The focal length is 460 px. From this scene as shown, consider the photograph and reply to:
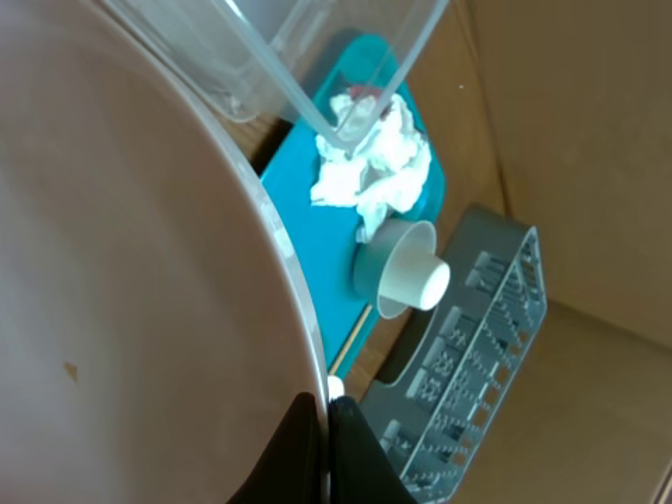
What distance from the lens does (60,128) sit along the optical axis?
0.362 ft

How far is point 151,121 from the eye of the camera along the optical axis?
9.8 centimetres

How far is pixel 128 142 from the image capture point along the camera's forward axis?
0.104 m

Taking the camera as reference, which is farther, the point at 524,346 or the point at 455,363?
the point at 524,346

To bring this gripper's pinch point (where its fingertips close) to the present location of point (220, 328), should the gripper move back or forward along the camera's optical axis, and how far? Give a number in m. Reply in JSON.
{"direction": "forward", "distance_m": 0.019}

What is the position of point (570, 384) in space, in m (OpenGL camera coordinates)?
(0.578, -0.327, -1.130)

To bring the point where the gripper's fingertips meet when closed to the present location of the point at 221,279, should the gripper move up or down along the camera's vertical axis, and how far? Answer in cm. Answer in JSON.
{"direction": "up", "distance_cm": 2.8}

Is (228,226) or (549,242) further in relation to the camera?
(549,242)

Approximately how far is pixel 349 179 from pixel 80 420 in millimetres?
323

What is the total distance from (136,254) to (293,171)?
0.270m

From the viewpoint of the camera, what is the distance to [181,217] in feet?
0.351

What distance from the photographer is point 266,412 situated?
4.38 inches

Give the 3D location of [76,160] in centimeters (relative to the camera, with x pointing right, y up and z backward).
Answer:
(-6.6, 2.3, -11.3)

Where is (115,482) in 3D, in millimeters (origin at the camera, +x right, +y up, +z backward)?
(-64, -67, -129)

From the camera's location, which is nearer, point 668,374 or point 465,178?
point 465,178

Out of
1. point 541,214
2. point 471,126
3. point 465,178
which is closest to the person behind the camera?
point 471,126

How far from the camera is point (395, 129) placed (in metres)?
0.391

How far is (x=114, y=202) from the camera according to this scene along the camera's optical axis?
0.114 m

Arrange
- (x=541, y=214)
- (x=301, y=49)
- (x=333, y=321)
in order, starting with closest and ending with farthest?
(x=301, y=49)
(x=333, y=321)
(x=541, y=214)

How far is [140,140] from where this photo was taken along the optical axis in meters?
0.102

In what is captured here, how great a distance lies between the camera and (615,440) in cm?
105.3

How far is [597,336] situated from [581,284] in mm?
212

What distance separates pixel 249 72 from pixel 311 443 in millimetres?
282

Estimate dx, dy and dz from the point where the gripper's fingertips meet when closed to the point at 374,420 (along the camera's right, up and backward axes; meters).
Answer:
(0.059, -0.213, -0.571)

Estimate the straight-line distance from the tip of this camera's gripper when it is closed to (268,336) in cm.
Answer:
2.1

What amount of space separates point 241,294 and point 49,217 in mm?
62

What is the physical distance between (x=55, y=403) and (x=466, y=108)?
57.5cm
